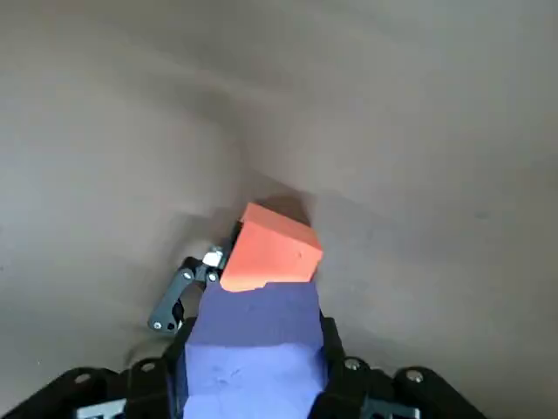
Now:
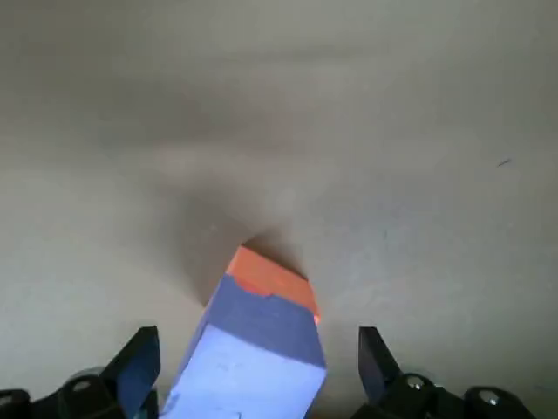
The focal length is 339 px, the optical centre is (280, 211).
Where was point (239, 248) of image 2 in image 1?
[251, 204]
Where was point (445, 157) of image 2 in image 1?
[438, 192]
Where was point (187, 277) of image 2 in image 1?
[198, 208]
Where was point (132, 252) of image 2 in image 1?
[162, 171]
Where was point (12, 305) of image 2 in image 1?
[45, 175]
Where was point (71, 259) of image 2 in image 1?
[109, 157]
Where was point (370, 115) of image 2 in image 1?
[394, 136]
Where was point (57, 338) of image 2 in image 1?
[71, 217]
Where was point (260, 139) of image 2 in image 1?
[301, 120]
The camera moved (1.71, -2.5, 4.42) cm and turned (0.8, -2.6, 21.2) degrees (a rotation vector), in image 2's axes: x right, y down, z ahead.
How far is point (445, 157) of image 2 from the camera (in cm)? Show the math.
In image 1: (438, 192)
Lens distortion: small
Without the rotation = (438, 192) rotated by (-0.8, 2.6, -21.2) degrees = (439, 136)
Shift in y = 136 - 157 = -21 px
Pixels from centre = 136 - 211 = -75 px
Depth = (focal length × move down - pixels from centre × move ahead) / shift = (339 × (-2.5) - (-75) × 4.42) / (-21) = (-847.5 - (-331.5)) / (-21) = -516 / (-21) = 24.6 cm
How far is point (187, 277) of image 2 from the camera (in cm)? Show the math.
In image 1: (198, 208)
Lens distortion: small
Without the rotation = (198, 208) rotated by (-0.8, 2.6, -21.2) degrees = (219, 239)
Shift in y = 239 - 277 = -38 px
Pixels from centre = 239 - 211 = 28 px
Depth = (focal length × move down - pixels from centre × move ahead) / shift = (339 × (-2.5) - 28 × 4.42) / (-38) = (-847.5 - 123.76) / (-38) = -971.26 / (-38) = 25.6 cm
